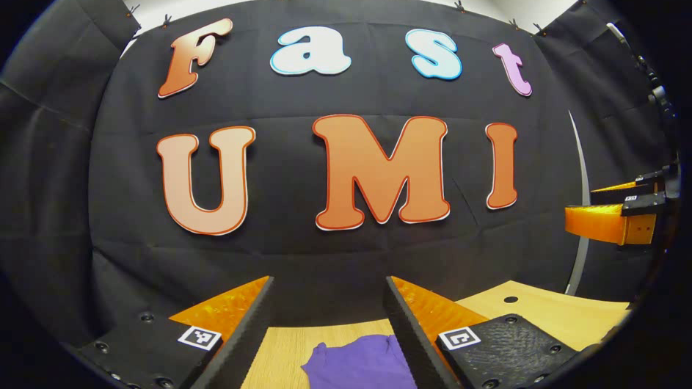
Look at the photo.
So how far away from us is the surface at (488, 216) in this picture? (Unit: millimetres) 658mm
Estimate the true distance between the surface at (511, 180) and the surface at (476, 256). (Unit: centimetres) 31.2cm
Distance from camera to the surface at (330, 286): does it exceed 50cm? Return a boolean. True
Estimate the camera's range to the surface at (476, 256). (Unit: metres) 0.670m
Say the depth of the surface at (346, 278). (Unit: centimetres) 61.1cm
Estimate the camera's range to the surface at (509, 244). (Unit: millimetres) 708mm
